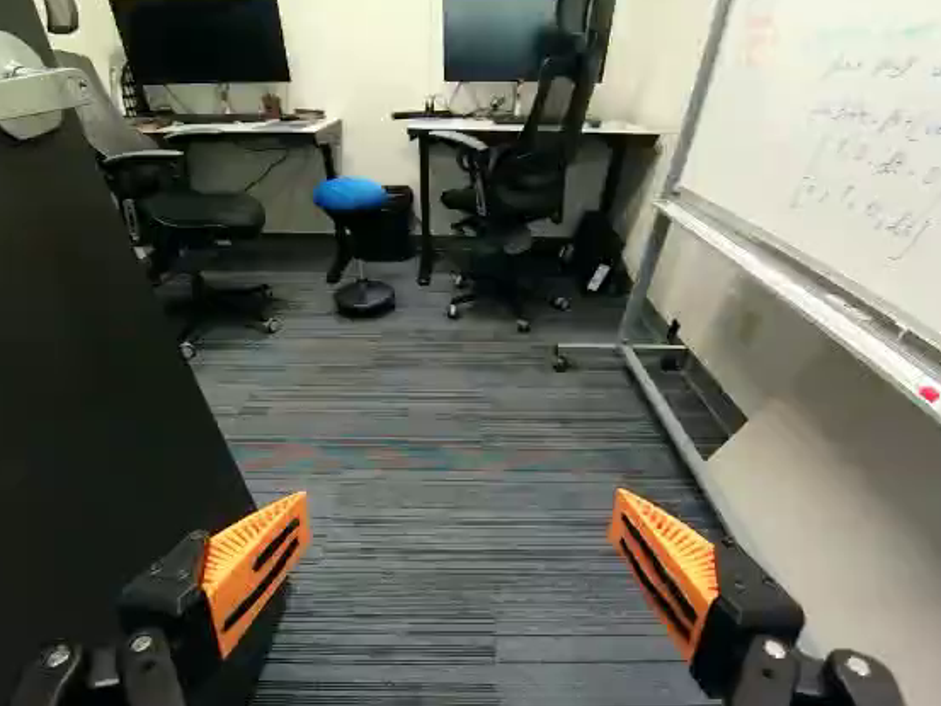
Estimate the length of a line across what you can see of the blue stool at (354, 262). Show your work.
Physical size: about 61.5 cm
Endpoints: (350, 177), (357, 316)
Size in the image = sqrt((357 - 350)^2 + (316 - 177)^2) = 139 px
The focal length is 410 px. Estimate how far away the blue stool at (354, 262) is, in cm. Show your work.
Distance from the camera = focal length * physical size / size in the image = 410 * 61.5 / 139 = 181.4 cm
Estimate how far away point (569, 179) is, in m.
2.484
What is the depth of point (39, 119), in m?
0.366
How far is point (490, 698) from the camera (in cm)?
84.4
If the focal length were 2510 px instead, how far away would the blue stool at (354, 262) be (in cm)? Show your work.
Distance from the camera = focal length * physical size / size in the image = 2510 * 61.5 / 139 = 1110.5 cm
